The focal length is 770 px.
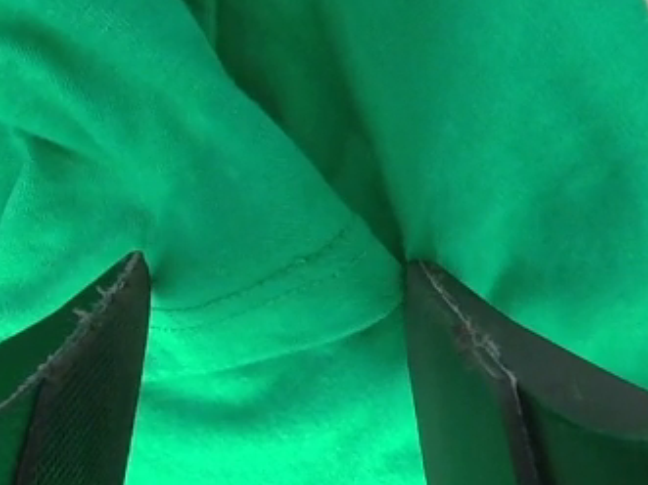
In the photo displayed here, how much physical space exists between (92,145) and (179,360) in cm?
5.2

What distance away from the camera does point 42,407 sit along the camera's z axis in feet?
0.278

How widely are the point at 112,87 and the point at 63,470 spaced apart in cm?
7.0

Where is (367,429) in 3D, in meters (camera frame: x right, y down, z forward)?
(0.009, 0.041, 0.174)

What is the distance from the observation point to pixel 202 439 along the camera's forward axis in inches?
7.11

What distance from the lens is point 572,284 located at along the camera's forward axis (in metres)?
0.143

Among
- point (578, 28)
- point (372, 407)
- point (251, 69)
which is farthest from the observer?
point (372, 407)

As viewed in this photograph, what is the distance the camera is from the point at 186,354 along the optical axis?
16.7 centimetres

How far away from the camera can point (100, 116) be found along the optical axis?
0.138 metres

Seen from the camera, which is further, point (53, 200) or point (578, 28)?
point (53, 200)

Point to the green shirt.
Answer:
(259, 63)

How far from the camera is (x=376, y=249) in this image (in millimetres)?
152

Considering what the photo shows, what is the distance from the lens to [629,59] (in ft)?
0.417

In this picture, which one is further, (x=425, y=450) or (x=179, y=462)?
(x=179, y=462)

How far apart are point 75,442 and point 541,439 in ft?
0.187

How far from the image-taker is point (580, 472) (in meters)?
0.066

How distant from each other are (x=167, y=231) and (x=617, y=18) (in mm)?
90

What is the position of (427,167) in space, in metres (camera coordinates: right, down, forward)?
(0.019, -0.014, 0.140)
